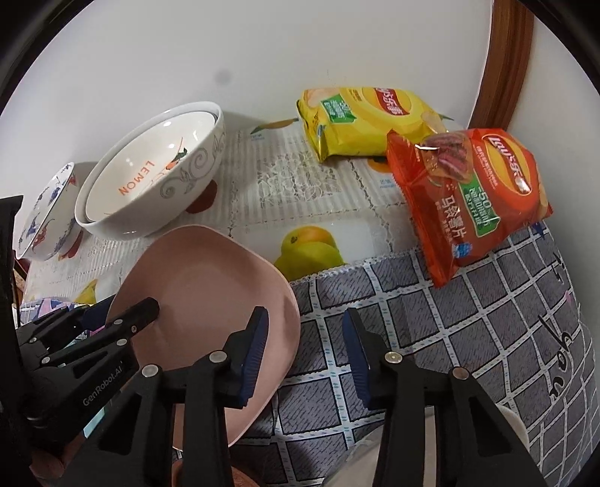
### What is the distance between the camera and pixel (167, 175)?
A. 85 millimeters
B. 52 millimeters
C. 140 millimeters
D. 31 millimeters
C.

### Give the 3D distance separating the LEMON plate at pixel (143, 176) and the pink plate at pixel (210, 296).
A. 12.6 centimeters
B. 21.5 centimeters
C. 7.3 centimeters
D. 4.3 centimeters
B.

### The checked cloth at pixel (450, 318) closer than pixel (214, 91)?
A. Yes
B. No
A.

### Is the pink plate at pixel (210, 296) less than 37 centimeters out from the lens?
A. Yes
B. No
A.

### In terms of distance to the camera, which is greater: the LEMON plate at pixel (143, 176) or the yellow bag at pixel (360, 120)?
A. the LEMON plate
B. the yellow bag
A.

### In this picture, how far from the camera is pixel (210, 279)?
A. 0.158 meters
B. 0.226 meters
A.

